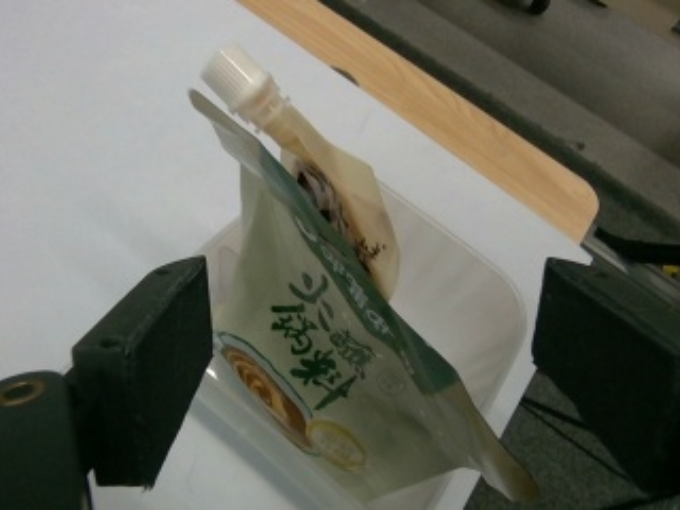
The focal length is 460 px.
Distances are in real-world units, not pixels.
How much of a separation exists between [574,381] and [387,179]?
26.8 cm

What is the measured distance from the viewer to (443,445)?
14.9 cm

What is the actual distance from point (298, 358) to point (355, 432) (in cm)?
3.7

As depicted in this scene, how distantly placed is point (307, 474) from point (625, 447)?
0.18 meters

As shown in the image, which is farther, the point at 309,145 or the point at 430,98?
the point at 430,98

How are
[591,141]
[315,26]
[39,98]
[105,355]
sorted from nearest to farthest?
1. [105,355]
2. [39,98]
3. [315,26]
4. [591,141]

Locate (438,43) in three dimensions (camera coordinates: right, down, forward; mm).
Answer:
(307, -657, 1432)

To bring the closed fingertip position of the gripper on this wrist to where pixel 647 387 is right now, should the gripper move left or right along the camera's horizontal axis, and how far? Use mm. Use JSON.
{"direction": "right", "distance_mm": 40}

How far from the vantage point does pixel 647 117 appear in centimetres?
147.6

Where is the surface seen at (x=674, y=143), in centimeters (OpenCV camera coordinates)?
(104.4, -34.8, 144.5)

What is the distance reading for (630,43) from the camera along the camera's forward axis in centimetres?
165.7

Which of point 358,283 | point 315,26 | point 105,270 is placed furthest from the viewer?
point 315,26

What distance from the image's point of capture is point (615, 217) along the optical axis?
124.0 centimetres

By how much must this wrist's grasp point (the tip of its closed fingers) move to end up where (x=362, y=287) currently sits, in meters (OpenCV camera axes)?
(-0.001, 0.003, 0.016)

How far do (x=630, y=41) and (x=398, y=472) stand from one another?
2.00 m

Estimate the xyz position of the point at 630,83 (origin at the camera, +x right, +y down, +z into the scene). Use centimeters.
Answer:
(96.7, -57.1, 154.2)

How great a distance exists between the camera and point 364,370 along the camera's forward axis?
16.8cm

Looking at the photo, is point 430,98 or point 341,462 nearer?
point 341,462

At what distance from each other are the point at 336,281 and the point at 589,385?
0.263 ft

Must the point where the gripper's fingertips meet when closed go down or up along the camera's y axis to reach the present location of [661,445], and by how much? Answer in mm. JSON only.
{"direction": "down", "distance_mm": 22}

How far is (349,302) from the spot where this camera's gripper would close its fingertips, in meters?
0.04

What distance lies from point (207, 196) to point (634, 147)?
148.5 cm

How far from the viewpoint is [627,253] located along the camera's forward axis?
1.15 metres

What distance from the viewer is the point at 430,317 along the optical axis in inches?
9.88

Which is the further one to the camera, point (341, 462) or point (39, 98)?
point (39, 98)

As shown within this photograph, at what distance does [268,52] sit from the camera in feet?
1.25

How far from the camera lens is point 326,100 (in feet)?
1.21
